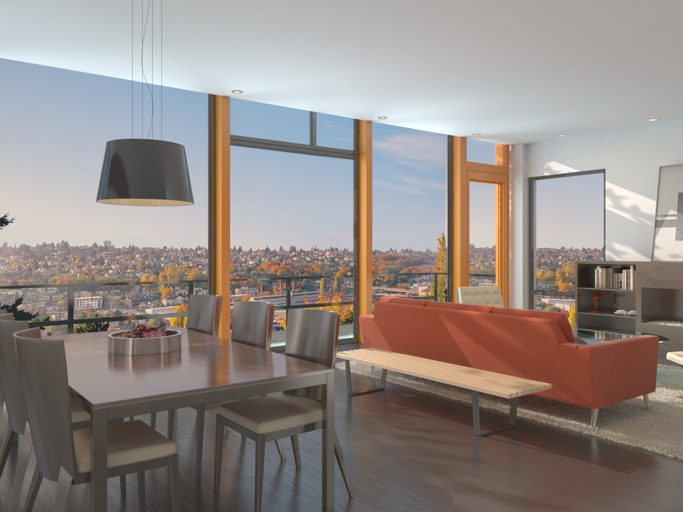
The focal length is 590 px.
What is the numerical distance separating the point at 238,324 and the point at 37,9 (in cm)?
287

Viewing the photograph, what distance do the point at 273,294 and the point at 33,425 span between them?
17.3 feet

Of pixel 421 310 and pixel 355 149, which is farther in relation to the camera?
pixel 355 149

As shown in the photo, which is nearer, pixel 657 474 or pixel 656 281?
pixel 657 474

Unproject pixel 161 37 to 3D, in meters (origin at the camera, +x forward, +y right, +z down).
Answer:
(5.09, -1.55, -1.84)

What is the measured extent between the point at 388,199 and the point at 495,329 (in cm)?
435

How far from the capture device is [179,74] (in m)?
6.15

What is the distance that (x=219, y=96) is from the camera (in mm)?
7052

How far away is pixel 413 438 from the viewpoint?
4.13 metres

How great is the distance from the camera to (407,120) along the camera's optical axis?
8311 mm

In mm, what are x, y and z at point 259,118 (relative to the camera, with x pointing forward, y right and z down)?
(7523, -1048, -1686)

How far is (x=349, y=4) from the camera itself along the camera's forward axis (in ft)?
14.4

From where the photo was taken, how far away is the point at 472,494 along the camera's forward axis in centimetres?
318

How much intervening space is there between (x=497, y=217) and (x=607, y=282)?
234 cm

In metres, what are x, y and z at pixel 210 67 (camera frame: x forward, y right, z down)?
(5.90, -1.31, -1.83)

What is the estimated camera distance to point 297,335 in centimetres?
348

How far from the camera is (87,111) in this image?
20.6 feet

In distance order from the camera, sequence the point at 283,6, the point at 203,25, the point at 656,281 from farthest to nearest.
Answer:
the point at 656,281, the point at 203,25, the point at 283,6

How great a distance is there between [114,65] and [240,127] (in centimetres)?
184

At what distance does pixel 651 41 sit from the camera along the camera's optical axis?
519 centimetres

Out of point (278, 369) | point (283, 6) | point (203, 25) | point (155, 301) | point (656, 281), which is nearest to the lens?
point (278, 369)

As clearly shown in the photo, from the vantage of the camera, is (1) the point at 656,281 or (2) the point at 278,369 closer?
(2) the point at 278,369

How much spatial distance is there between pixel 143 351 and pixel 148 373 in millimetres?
535
